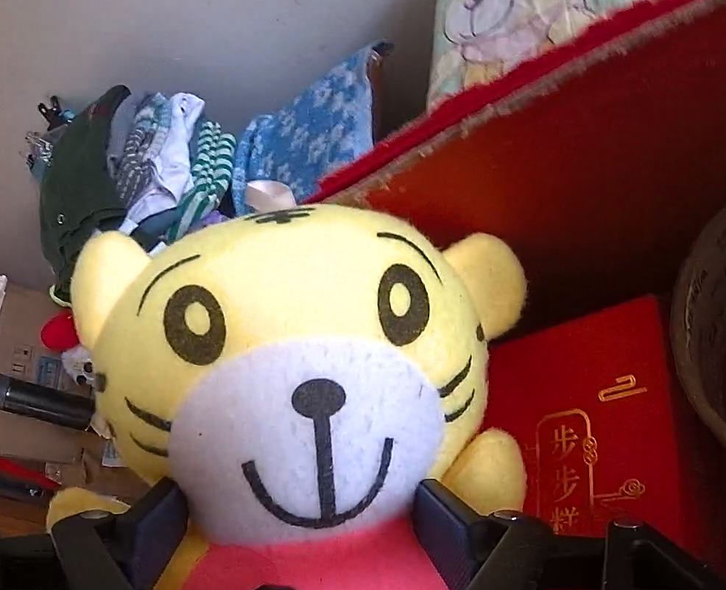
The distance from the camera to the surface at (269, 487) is 4.9 in.
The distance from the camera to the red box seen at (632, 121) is 4.8 in.
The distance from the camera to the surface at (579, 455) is 6.3 in.
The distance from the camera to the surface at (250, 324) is 5.0 in.
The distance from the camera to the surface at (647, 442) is 5.6 in.
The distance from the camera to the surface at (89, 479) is 39.8 in.
